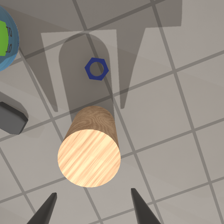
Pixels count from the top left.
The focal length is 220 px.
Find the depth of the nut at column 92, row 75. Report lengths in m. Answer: 0.16 meters
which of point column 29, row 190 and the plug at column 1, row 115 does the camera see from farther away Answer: Point column 29, row 190
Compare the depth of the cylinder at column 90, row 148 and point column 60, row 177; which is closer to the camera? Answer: The cylinder at column 90, row 148
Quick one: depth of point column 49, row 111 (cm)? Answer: 18 centimeters
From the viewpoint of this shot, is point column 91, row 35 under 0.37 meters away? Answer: Yes
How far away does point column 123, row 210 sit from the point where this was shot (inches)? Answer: 8 inches
